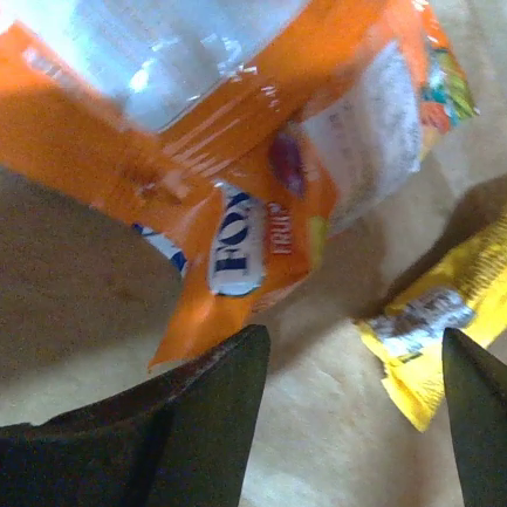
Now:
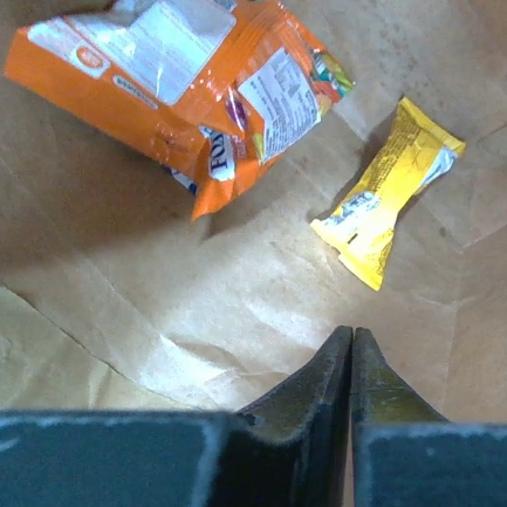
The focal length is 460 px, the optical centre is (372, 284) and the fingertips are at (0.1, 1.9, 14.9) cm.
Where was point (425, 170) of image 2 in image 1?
out of view
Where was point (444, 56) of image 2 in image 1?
out of view
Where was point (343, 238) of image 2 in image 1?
[398, 354]
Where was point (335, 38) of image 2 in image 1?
[469, 33]
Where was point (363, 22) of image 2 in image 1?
out of view
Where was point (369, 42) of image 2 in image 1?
out of view
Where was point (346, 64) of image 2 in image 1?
[472, 78]
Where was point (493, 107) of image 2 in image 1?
out of view
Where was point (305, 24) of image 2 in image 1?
out of view
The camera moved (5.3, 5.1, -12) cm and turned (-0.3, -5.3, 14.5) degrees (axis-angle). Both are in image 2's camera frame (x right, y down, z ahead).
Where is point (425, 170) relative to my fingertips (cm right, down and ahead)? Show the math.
Match in image 1: out of view, so can't triangulate
Depth ≈ 30.8 cm
Right of the camera = (x − centre x) × depth / focal length = (425 − 372) × 30.8 / 460 = 3.5 cm
Down from the camera = (y − centre y) × depth / focal length = (170 − 284) × 30.8 / 460 = -7.6 cm
From the fingertips = (right, down, depth) − fingertips = (3.5, -7.6, 30.8) − (0.1, 1.9, 14.9) = (3.4, -9.5, 15.9) cm
If I closed now, would that point be between the fingertips? no
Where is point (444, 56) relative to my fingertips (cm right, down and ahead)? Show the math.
Match in image 1: out of view, so can't triangulate
Depth ≈ 29.0 cm
Right of the camera = (x − centre x) × depth / focal length = (444 − 372) × 29.0 / 460 = 4.5 cm
Down from the camera = (y − centre y) × depth / focal length = (56 − 284) × 29.0 / 460 = -14.4 cm
From the fingertips = (right, down, depth) − fingertips = (4.5, -14.4, 29.0) − (0.1, 1.9, 14.9) = (4.4, -16.3, 14.1) cm
If I closed now, would that point be between the fingertips? no
